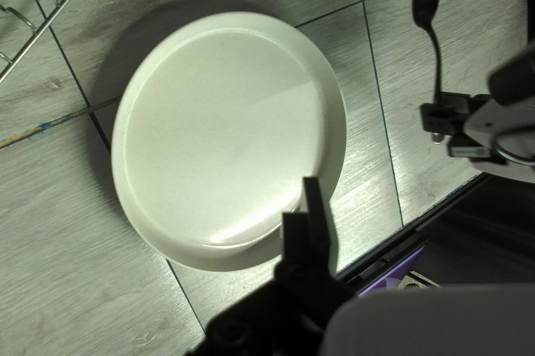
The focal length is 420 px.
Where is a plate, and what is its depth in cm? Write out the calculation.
Pixel: (230, 124)
Opposite edges: (141, 236), (312, 42)
Size in the image = √((312 - 141)² + (236 - 42)²) = 259 px
Physical size ≈ 25.2 cm
Depth = focal length · physical size / size in the image = 420 · 25.2 / 259 = 40.9 cm
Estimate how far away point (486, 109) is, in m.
0.364
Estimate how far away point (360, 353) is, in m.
0.070
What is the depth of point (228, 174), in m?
0.425
